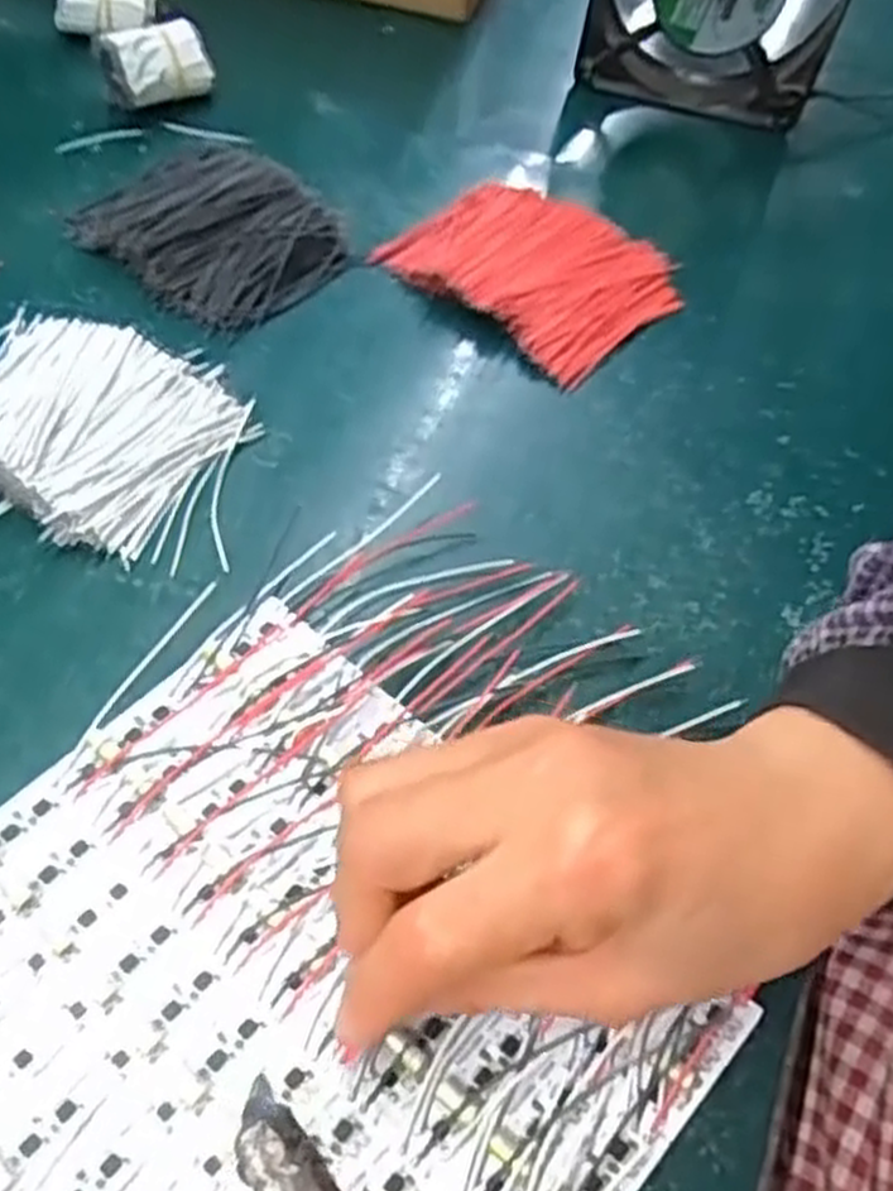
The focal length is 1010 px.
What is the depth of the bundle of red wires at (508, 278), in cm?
45.1
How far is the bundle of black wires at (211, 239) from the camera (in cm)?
45.1
